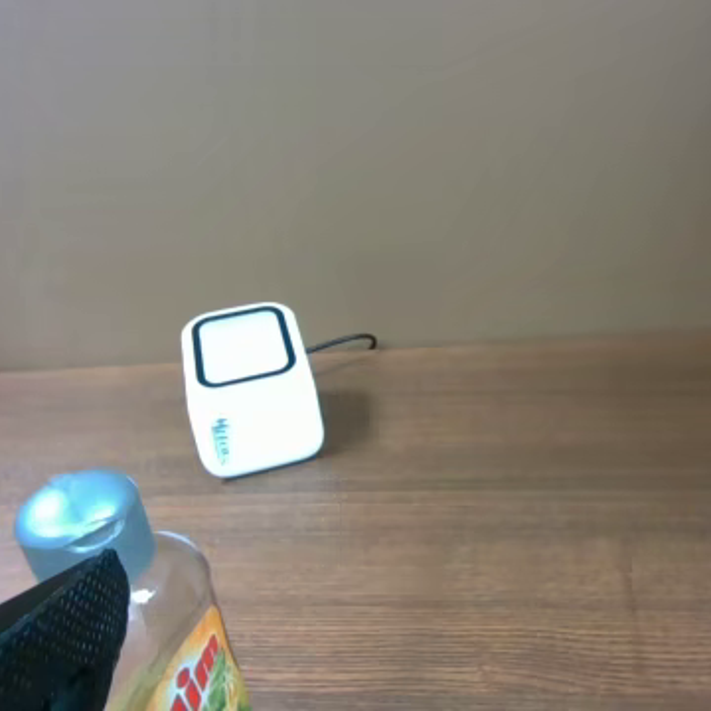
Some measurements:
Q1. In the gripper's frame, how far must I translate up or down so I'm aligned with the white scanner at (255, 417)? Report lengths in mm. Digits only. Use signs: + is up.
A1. -156

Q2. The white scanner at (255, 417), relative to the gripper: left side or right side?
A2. left

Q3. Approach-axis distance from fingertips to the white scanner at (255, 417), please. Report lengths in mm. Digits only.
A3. 318

